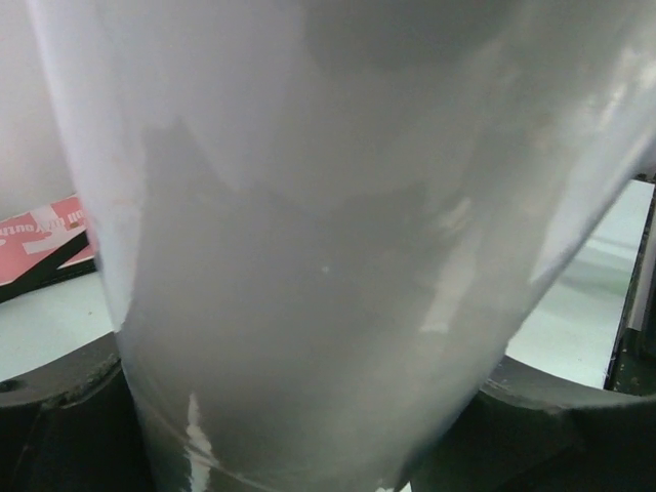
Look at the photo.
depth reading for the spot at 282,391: 5.9 cm.
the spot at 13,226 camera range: 55.2 cm.
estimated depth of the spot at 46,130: 61.4 cm.
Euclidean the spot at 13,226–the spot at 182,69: 65.1 cm.
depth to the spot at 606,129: 4.7 cm.
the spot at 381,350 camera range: 5.7 cm.
